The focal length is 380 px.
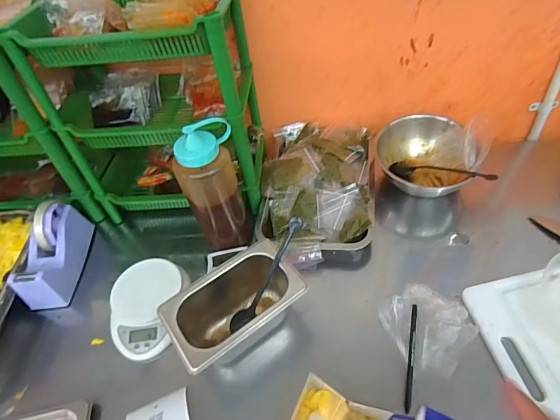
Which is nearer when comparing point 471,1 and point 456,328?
point 456,328

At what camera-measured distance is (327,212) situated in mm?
671

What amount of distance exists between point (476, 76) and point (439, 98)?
8.0 cm

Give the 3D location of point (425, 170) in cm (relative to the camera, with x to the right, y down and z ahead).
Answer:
(29.2, -7.9, 72.9)

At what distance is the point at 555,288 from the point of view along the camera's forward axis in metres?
0.534

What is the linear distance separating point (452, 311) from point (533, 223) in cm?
28.3

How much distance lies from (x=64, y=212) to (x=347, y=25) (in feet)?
1.939

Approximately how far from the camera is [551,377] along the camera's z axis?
47.3cm

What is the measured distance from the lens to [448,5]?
0.619 meters

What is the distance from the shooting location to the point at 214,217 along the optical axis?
2.042 feet

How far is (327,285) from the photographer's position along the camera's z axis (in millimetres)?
628

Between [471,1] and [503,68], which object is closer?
[471,1]

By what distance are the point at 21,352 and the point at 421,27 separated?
2.842 feet

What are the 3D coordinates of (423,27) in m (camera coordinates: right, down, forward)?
(0.261, -0.329, 0.656)

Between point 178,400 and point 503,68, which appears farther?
point 503,68

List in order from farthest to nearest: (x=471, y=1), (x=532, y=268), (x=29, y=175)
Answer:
(x=29, y=175)
(x=471, y=1)
(x=532, y=268)

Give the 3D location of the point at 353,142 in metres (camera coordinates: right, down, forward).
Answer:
(0.154, -0.139, 0.772)

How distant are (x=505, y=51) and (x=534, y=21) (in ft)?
0.210

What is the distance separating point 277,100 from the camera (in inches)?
30.48

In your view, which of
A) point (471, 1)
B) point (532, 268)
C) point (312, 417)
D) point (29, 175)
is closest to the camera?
point (312, 417)

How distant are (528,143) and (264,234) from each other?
0.642 metres

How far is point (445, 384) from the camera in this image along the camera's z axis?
494 millimetres

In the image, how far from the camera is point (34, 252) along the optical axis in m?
0.655
